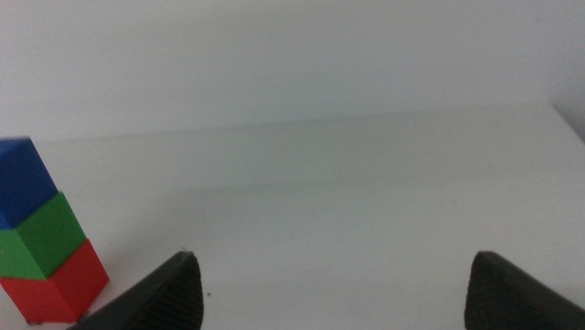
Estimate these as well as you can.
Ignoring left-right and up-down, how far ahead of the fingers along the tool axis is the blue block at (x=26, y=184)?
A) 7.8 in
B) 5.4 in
A)
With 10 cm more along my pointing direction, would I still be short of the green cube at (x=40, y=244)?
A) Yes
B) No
A)
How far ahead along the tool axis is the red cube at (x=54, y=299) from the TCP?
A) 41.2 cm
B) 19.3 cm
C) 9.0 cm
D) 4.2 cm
B)
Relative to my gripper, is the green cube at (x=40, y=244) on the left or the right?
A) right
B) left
B)
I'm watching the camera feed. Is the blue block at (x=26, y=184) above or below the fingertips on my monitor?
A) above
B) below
A)
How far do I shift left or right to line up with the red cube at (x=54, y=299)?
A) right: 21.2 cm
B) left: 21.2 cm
B)
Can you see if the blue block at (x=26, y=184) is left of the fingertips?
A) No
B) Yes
B)
